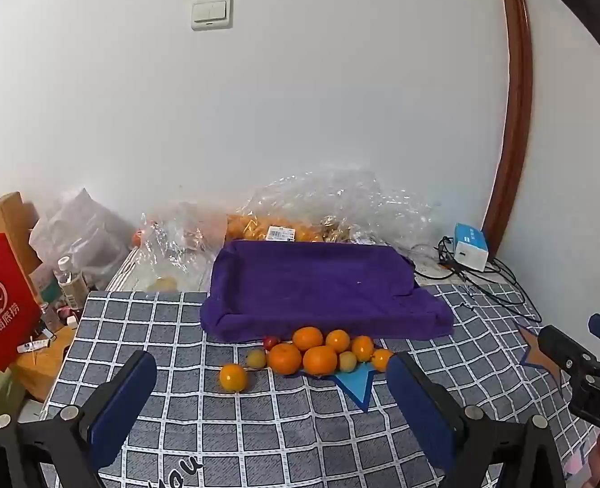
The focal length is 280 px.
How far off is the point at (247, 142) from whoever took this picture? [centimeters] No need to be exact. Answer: 58 centimeters
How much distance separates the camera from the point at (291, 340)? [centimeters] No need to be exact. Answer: 35 centimeters
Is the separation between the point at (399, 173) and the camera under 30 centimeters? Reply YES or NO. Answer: NO
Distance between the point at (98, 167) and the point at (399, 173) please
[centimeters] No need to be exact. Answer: 76 centimeters
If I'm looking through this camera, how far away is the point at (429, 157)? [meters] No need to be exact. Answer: 0.63 meters
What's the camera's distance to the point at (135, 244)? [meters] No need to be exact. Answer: 0.51 meters
